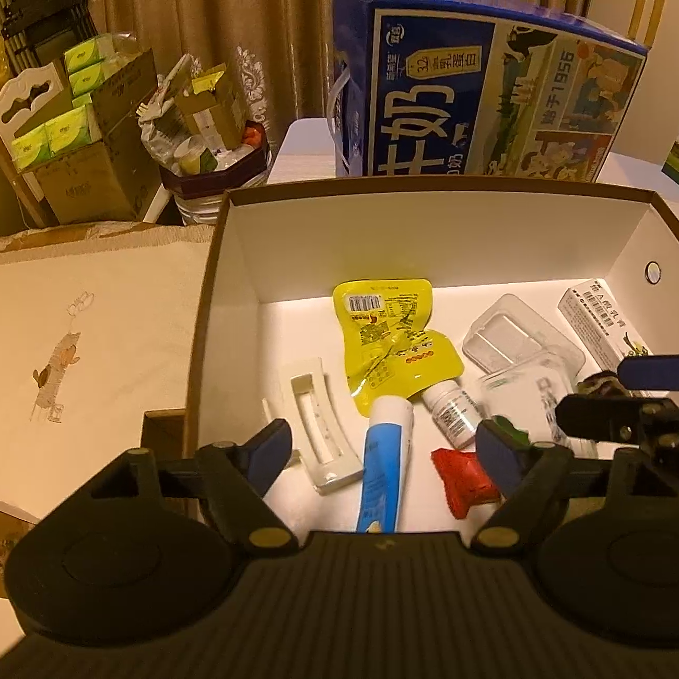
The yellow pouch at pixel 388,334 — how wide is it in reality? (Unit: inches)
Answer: 2.9
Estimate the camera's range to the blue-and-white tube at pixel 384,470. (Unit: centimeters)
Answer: 21.9
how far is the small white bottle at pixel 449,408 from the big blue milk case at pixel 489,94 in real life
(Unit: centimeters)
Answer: 24.0
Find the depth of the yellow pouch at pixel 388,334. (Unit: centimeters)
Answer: 28.9
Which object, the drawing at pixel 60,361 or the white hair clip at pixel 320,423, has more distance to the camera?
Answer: drawing
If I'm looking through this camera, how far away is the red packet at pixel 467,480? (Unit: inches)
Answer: 9.1
